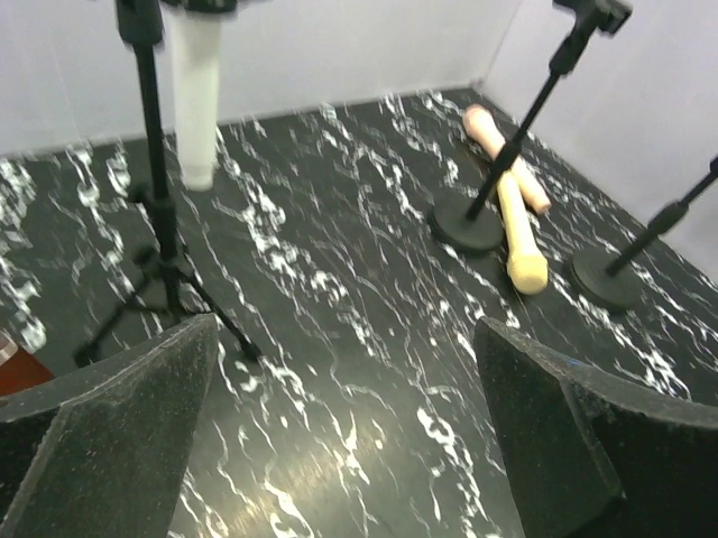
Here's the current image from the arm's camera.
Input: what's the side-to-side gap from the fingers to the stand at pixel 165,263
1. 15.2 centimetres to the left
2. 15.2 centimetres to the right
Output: 1.
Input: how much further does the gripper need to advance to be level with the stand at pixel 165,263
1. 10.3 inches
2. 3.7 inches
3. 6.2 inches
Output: 3.
